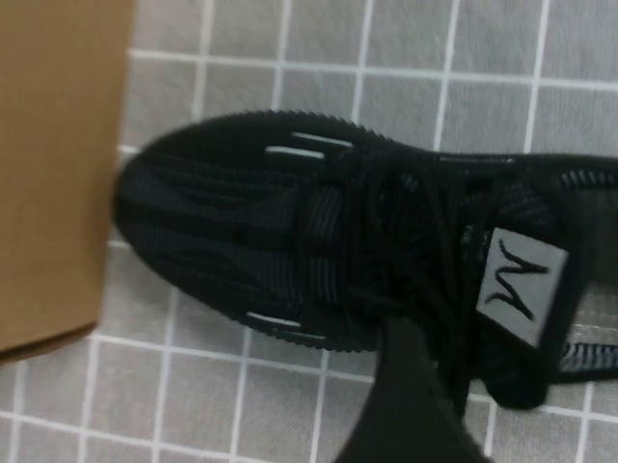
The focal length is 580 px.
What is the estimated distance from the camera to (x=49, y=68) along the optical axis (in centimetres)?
22.8

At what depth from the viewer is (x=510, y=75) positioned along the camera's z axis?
0.831 ft

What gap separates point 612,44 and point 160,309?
23.2 centimetres

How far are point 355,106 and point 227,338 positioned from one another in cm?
12.4

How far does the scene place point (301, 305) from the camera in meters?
0.236

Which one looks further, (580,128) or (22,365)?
(22,365)

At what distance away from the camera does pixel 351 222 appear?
8.83 inches

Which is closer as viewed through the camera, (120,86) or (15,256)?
(15,256)

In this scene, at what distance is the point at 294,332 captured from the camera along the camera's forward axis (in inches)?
9.76

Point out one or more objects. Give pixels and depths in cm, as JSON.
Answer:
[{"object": "box wall", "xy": [58, 164], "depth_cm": 24.2}, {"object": "shoe", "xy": [290, 231], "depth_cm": 23.1}]

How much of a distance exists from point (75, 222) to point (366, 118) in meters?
0.138

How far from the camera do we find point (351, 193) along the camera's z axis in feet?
0.740

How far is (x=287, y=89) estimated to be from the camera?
0.891ft

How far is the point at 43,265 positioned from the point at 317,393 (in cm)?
13.2

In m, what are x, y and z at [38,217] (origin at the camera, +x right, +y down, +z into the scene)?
(-0.106, -0.009, 0.233)

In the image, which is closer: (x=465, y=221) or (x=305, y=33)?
(x=465, y=221)

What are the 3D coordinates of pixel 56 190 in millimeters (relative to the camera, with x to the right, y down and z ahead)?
(-103, -20, 243)

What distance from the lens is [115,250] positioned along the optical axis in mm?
288
